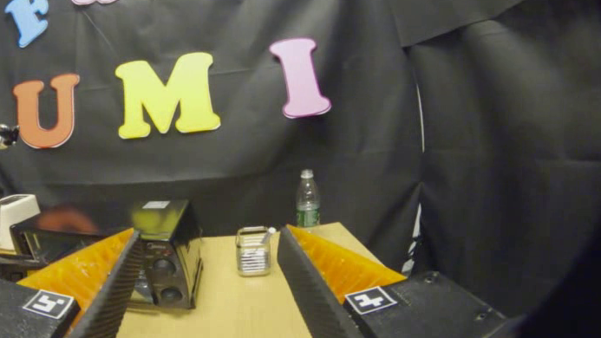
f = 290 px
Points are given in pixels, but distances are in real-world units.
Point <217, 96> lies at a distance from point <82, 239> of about 68.0 cm.
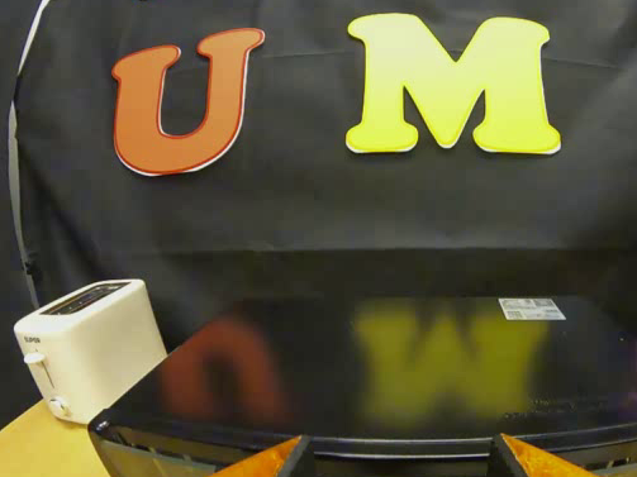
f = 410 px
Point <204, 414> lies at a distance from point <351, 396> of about 7.1 cm.
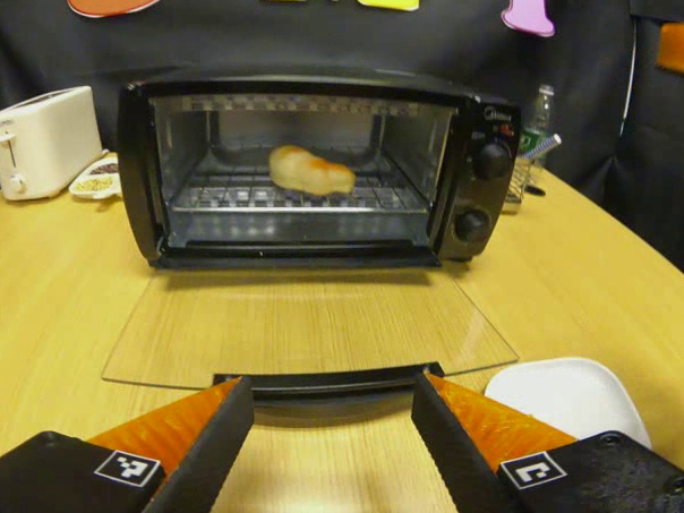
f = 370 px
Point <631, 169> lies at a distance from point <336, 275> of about 95.3 cm.
